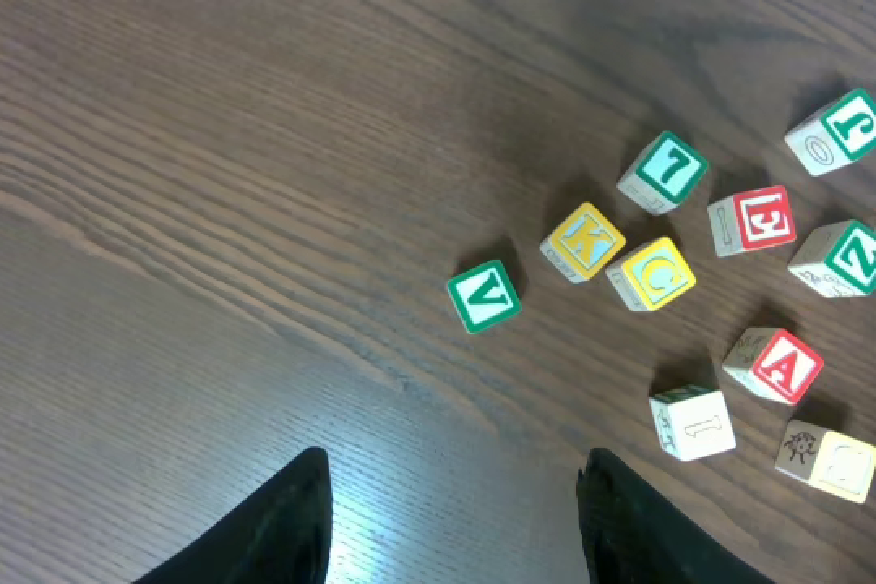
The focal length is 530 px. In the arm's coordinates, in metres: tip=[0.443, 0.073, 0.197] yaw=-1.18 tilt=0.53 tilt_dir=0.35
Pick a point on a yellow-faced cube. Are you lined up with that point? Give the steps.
Yellow-faced cube: pixel (583, 244)
Going straight down, the gripper lands at: (440, 380)
Offset right in the picture ~ 0.072 m
Offset up in the picture ~ 0.073 m
Picture right, in the arm's axes = (cos(yaw), sin(yaw)) = (cos(-1.18), sin(-1.18)) = (0.381, -0.925)
Picture up, in the arm's axes = (-sin(yaw), cos(yaw)) = (0.925, 0.381)
Move = offset right * picture right + offset up * picture up = 0.072 * (0.381, -0.925) + 0.073 * (0.925, 0.381) = (0.095, -0.039) m
New position = tip + move = (0.443, 0.073) + (0.095, -0.039) = (0.538, 0.034) m
Distance to move = sqrt(0.095**2 + (-0.039)**2) = 0.103 m
Lined up (within 0.02 m)? 0.103 >= 0.02, so no
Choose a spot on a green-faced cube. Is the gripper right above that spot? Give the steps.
Green-faced cube: pixel (842, 261)
Going straight down, the gripper lands at: (440, 380)
Offset right in the picture ~ 0.209 m
Offset up in the picture ~ 0.065 m
Picture right, in the arm's axes = (cos(yaw), sin(yaw)) = (cos(-1.18), sin(-1.18)) = (0.381, -0.925)
Picture up, in the arm's axes = (-sin(yaw), cos(yaw)) = (0.925, 0.381)
Move = offset right * picture right + offset up * picture up = 0.209 * (0.381, -0.925) + 0.065 * (0.925, 0.381) = (0.140, -0.169) m
New position = tip + move = (0.443, 0.073) + (0.140, -0.169) = (0.583, -0.096) m
Distance to move = sqrt(0.140**2 + (-0.169)**2) = 0.219 m
Lined up (within 0.02 m)? 0.219 >= 0.02, so no
